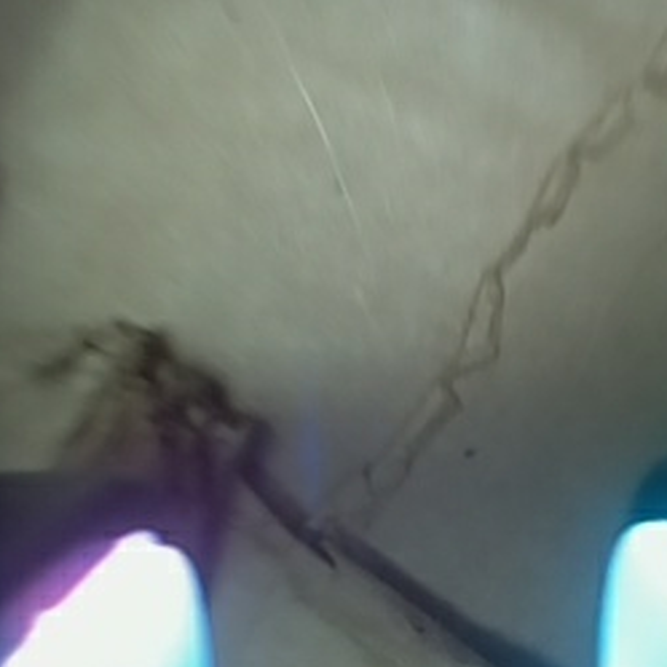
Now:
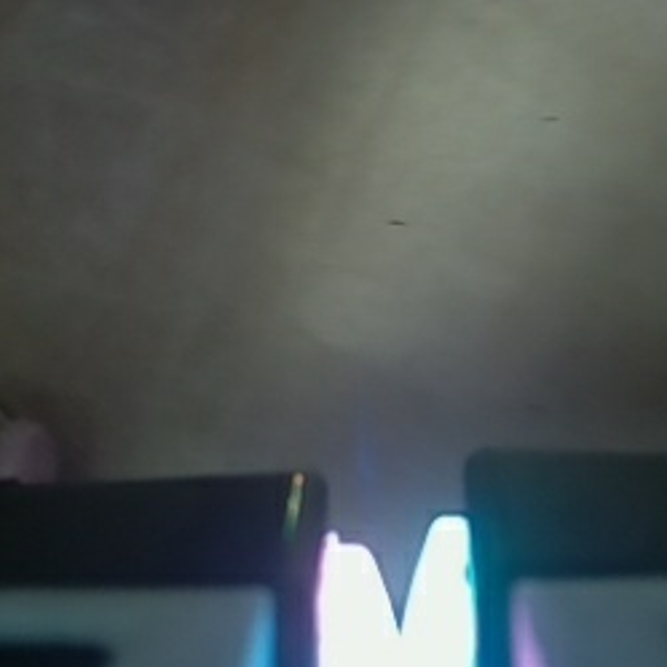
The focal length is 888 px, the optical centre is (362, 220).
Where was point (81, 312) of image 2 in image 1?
out of view
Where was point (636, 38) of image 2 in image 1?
out of view
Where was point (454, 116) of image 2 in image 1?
out of view
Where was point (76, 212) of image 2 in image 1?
out of view
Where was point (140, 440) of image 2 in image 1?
out of view
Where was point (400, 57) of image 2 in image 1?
out of view
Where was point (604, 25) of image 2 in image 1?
out of view
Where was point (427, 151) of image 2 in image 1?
out of view
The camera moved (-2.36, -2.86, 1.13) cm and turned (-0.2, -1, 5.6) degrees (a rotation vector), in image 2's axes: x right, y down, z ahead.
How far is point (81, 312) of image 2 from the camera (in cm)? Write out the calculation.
Match in image 1: out of view, so can't triangulate
Depth by eye: about 11.3 cm
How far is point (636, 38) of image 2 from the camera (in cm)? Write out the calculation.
Match in image 1: out of view, so can't triangulate
Depth by eye: about 11.2 cm
